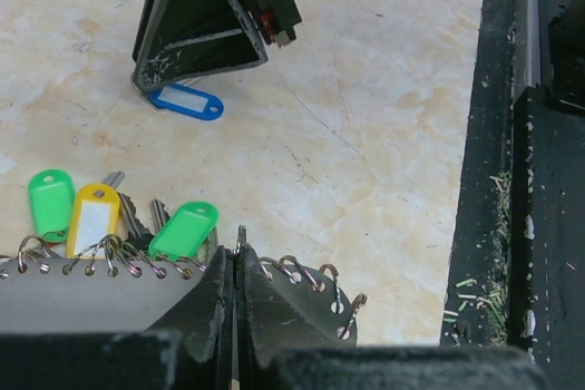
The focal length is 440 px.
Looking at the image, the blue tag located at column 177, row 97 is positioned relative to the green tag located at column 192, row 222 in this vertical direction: up.
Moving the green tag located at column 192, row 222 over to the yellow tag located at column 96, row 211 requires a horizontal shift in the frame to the left.
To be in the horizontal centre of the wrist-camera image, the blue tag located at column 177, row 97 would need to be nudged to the right.
